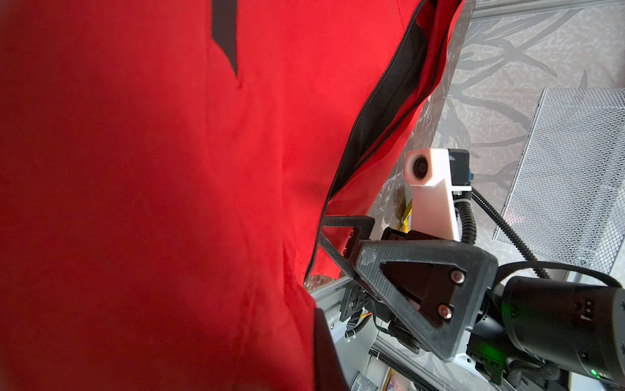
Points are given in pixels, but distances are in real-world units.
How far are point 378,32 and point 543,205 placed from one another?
2.179ft

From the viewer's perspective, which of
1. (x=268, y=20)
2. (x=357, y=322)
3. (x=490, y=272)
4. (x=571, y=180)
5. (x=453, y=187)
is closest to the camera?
(x=268, y=20)

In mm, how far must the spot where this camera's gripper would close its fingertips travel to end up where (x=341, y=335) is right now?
405

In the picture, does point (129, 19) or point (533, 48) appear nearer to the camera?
point (129, 19)

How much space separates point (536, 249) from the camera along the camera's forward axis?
54.5cm

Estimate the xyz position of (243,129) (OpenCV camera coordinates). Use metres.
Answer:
(-0.032, -0.029, 0.104)

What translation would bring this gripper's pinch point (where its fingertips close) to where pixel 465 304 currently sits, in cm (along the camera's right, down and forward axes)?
(9.2, 1.0, 3.6)

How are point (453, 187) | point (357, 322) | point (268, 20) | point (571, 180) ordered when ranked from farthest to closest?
point (571, 180)
point (357, 322)
point (453, 187)
point (268, 20)

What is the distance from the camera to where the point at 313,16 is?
13.5 cm

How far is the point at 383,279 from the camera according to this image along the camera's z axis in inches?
5.02

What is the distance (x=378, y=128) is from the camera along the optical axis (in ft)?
0.83

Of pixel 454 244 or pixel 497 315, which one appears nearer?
pixel 454 244

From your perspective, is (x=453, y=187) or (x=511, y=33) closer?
(x=453, y=187)

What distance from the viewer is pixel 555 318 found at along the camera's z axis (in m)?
0.15

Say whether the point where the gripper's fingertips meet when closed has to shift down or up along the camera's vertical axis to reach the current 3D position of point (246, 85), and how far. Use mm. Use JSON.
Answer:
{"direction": "up", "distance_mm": 99}

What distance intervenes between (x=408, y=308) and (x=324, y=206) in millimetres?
103

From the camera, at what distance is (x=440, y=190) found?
18.4 cm

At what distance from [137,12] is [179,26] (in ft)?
0.04

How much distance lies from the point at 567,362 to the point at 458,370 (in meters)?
0.66

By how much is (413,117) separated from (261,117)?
20.5 cm

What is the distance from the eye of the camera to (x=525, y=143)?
0.59 meters

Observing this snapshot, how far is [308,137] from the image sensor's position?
0.16 metres

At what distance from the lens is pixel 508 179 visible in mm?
607

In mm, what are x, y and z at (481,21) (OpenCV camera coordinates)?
(523, -499, 675)

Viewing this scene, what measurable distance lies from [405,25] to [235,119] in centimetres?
21.8

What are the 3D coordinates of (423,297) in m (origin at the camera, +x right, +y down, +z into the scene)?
(0.077, 0.066, 0.152)

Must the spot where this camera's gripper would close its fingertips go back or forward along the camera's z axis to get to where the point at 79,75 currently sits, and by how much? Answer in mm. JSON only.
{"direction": "back", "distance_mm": 31}
